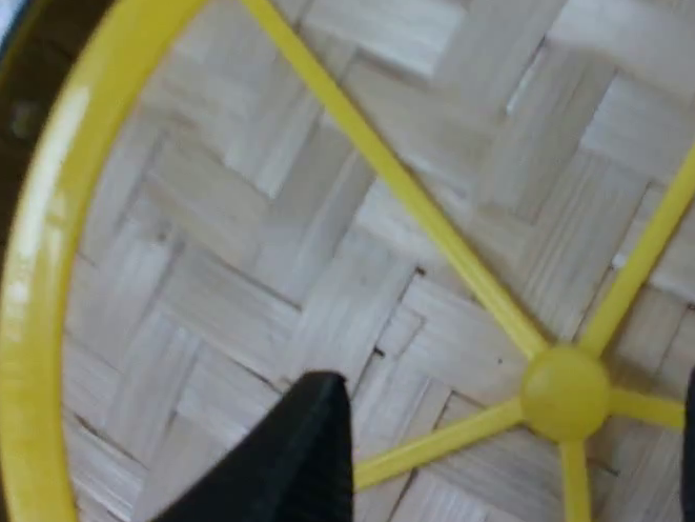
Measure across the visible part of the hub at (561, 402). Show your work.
Physical size ≈ 1.6 cm
Edge pixels: (541, 430), (590, 362)
Size in pixels = √((590 - 541)² + (430 - 362)²) = 84 px
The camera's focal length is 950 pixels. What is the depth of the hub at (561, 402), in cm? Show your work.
Depth = focal length · physical size / size in pixels = 950 · 1.6 / 84 = 18.1 cm
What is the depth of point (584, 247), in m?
0.192
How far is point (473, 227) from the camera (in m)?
0.196
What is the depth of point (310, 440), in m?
0.098
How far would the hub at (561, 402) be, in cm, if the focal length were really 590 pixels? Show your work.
Depth = focal length · physical size / size in pixels = 590 · 1.6 / 84 = 11.2 cm
